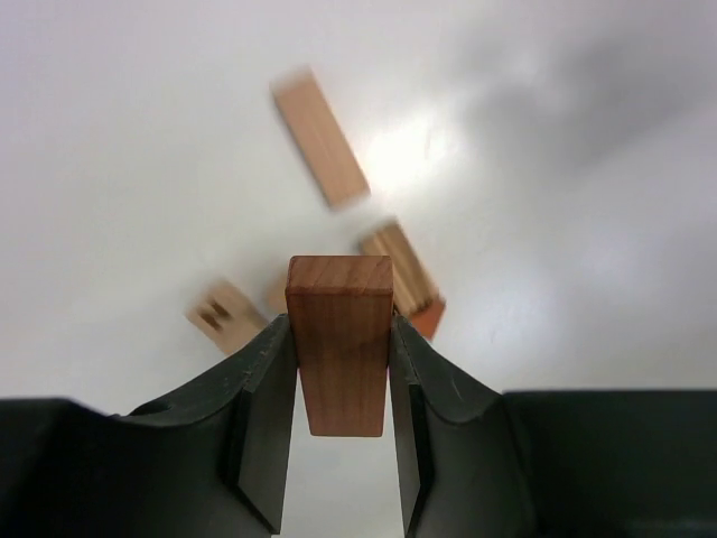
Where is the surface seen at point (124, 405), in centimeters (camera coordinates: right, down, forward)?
(-18.4, 10.5, 33.7)

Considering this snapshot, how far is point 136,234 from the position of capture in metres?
0.323

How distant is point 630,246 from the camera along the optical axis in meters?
0.337

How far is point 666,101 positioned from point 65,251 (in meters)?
0.462

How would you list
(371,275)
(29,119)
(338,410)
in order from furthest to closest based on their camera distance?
(29,119), (338,410), (371,275)

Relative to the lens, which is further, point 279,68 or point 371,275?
point 279,68

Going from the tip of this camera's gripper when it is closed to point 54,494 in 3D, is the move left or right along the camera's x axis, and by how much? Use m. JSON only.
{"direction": "left", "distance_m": 0.019}

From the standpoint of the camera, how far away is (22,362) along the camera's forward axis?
1.083 ft

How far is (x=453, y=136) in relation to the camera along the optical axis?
0.324 m

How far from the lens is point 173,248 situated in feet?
1.067

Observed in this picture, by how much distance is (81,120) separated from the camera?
313 mm

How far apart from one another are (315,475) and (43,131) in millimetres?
328

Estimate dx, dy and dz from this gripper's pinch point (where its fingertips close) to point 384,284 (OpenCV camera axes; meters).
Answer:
(0.013, -0.015, -0.028)

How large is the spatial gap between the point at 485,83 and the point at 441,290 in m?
0.156

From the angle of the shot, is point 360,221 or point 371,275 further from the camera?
point 360,221

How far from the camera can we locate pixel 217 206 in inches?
12.73

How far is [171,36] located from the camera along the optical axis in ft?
1.014

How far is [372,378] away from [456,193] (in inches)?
8.54

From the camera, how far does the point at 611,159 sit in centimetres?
32.9

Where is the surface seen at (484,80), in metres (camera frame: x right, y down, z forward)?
(0.089, -0.139, 0.320)

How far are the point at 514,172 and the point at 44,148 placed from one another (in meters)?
0.345

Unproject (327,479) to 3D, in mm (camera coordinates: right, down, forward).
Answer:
(-28, 167, 349)

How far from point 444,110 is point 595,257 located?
16.2cm

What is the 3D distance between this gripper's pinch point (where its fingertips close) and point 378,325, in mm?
24

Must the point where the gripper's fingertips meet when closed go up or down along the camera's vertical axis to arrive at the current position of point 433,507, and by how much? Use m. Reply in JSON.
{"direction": "down", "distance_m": 0.019}

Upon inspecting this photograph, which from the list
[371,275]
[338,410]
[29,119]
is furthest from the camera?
[29,119]
